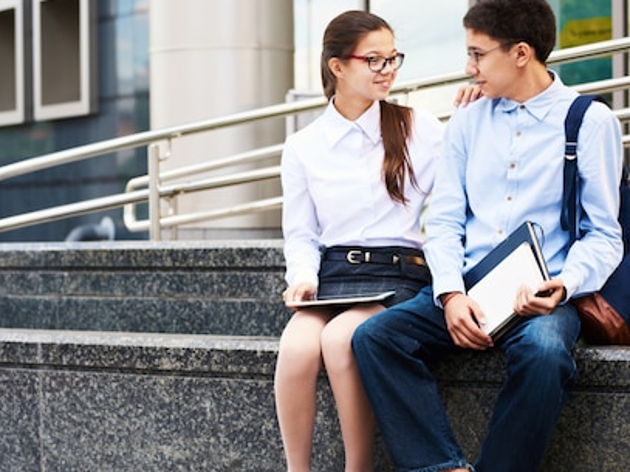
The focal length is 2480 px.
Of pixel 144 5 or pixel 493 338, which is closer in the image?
pixel 493 338

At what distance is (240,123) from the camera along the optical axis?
14454mm

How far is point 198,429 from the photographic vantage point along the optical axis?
946 centimetres

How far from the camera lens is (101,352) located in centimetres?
991

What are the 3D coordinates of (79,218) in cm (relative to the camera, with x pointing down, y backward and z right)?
(-18, -2683, -255)

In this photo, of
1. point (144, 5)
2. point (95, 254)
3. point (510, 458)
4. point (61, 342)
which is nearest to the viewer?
point (510, 458)

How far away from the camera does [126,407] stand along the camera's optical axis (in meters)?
9.81

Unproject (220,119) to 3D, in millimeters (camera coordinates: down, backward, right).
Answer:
(-676, -14418, -550)

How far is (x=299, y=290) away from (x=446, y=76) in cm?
447

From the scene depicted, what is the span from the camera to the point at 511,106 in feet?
27.5

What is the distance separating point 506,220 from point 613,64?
10.7 meters

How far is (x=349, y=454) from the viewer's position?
8.49 m

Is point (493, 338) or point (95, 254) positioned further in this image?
point (95, 254)

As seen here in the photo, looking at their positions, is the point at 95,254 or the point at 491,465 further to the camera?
the point at 95,254

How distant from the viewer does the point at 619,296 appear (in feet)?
26.6

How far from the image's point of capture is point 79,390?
1004cm

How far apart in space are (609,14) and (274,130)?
2765 mm

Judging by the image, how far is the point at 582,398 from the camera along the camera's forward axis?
8.16 metres

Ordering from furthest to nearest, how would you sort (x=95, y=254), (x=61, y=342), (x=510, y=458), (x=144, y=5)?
(x=144, y=5), (x=95, y=254), (x=61, y=342), (x=510, y=458)

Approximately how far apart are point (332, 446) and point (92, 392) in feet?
4.63

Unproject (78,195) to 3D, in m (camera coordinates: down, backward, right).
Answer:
(-0.44, -26.97, -2.58)

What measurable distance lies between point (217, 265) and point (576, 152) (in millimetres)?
3539

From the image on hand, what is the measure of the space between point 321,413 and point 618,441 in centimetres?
132
